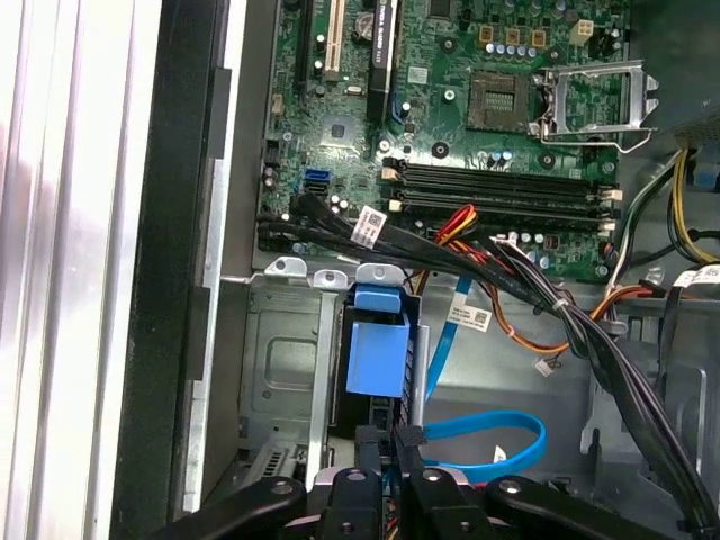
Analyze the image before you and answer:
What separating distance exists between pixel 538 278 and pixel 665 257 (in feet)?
0.45

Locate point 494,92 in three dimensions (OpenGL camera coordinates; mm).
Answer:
(95, 126, -308)

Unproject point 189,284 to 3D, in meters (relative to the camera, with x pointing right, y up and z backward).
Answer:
(-0.056, -0.003, -0.148)

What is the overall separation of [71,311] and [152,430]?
229mm

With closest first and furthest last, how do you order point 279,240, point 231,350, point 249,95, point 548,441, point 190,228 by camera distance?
point 190,228 → point 249,95 → point 231,350 → point 279,240 → point 548,441

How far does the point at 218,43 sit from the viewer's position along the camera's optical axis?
15.2cm

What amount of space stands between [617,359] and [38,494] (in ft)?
1.28

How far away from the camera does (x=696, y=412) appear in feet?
0.72

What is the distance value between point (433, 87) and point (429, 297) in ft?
0.48

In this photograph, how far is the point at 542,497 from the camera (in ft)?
0.34

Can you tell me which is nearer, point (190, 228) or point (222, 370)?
point (190, 228)

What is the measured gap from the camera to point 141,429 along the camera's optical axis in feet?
0.48

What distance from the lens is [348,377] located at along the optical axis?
6.59 inches

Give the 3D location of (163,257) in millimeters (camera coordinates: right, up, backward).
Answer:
(-64, 6, -147)

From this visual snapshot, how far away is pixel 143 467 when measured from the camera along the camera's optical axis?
0.478 ft

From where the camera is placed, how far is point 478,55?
309mm

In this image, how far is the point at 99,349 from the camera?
323 mm

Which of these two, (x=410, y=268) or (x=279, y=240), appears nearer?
(x=410, y=268)

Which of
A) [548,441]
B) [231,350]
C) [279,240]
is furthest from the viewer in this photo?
[548,441]

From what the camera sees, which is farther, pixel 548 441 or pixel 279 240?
pixel 548 441

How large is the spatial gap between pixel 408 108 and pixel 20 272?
303 millimetres

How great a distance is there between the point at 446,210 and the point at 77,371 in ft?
0.94

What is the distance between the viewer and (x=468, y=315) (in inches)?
10.43
